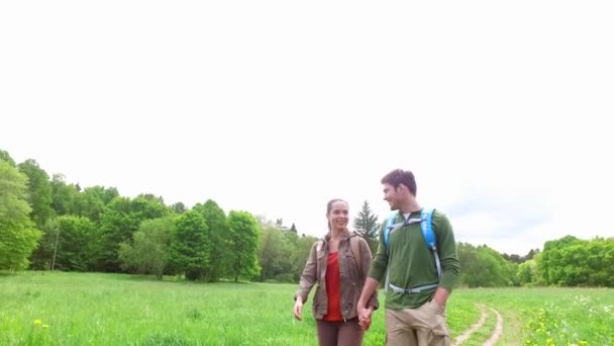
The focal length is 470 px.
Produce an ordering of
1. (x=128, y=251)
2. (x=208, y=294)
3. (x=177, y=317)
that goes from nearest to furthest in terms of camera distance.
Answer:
1. (x=177, y=317)
2. (x=208, y=294)
3. (x=128, y=251)

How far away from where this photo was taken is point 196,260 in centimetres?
6059

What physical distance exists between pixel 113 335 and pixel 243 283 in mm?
57219

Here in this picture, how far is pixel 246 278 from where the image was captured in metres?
66.8

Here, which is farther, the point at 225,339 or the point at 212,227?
the point at 212,227

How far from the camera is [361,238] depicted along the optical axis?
514 centimetres

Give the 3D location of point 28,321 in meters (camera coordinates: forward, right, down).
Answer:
(8.78, -5.20, 2.77)

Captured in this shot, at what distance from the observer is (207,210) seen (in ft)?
222

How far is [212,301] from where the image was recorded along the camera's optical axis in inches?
859

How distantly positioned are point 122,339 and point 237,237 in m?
59.5

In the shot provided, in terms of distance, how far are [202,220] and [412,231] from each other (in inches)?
2431

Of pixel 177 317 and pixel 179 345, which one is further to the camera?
pixel 177 317

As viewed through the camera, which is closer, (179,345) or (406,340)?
(406,340)

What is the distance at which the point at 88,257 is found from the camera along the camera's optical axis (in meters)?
75.8

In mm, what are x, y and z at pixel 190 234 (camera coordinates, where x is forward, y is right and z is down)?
(61875, -15368, 8050)

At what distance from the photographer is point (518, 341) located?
11.7 meters

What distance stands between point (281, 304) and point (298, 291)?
17054 millimetres

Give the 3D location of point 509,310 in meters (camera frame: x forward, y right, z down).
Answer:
(23.48, 10.13, 6.84)

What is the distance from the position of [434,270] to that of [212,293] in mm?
27928

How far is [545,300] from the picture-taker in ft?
81.8

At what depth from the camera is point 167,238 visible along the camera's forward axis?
62344 millimetres

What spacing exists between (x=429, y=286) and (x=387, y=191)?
3.09 ft

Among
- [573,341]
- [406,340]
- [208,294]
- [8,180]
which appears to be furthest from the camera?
[8,180]
